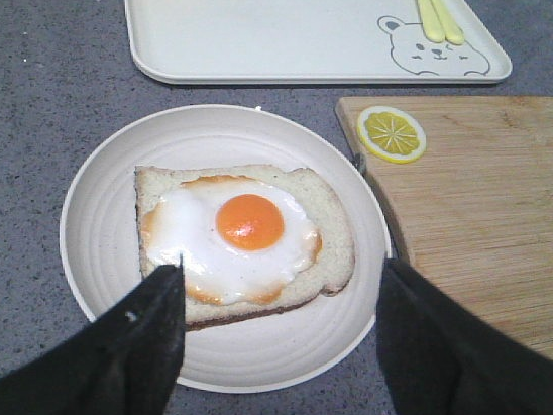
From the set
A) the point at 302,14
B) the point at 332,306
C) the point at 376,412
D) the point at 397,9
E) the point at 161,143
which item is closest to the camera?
the point at 376,412

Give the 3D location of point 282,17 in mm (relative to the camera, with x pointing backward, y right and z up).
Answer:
(-477, 5, 186)

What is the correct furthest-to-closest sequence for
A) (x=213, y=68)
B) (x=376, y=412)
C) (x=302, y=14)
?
1. (x=302, y=14)
2. (x=213, y=68)
3. (x=376, y=412)

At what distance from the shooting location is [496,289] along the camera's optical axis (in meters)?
0.330

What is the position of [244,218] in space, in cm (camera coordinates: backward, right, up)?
(-30.0, -1.9, -0.7)

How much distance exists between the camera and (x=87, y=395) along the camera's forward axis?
71mm

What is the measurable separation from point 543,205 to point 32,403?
1.308 feet

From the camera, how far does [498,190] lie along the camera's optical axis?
0.383 m

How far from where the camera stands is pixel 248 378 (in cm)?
26.4

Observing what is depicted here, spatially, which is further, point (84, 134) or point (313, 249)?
point (84, 134)

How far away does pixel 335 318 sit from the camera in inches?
11.90

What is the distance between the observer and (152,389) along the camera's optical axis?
0.095 metres

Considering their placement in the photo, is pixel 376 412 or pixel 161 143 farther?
pixel 161 143

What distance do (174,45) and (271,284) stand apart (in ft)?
0.784

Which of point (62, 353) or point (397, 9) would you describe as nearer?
point (62, 353)

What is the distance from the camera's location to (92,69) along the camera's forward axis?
1.256ft

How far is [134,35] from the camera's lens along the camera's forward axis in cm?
40.6

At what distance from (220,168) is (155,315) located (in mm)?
242

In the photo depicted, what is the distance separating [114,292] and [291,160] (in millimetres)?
151

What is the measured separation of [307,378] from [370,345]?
60 mm

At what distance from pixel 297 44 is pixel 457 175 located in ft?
0.624

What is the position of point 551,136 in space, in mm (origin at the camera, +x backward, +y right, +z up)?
(-438, 244, 63)

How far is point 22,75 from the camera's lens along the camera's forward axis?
1.192ft
